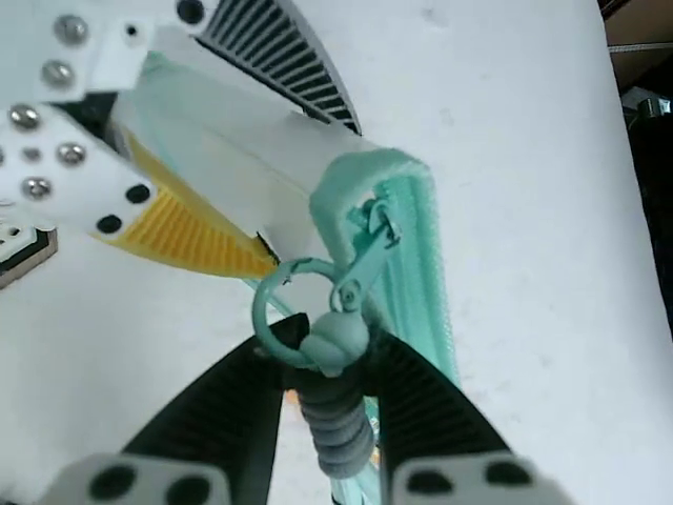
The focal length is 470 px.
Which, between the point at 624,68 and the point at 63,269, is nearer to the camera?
the point at 63,269

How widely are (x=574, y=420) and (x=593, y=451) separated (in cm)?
3.5

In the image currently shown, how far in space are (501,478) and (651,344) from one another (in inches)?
18.63

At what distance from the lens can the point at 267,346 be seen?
4.52 inches

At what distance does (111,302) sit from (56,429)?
7.7cm

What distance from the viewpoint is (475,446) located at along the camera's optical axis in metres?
0.086

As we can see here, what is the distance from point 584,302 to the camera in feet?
1.432

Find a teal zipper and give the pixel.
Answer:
[415,262]

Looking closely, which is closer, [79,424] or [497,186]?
[79,424]

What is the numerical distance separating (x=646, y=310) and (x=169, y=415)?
0.498 m

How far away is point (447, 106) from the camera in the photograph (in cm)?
40.3

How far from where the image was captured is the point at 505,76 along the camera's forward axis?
431mm

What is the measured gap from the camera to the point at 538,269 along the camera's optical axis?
0.421 metres

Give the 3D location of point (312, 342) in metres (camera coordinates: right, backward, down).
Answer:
(-0.008, -0.114, 0.022)

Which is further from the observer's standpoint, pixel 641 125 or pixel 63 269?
pixel 641 125

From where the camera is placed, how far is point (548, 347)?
414 millimetres

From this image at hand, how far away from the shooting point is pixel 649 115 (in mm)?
663

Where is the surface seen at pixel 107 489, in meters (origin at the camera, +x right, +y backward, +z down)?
(-0.036, -0.072, 0.036)
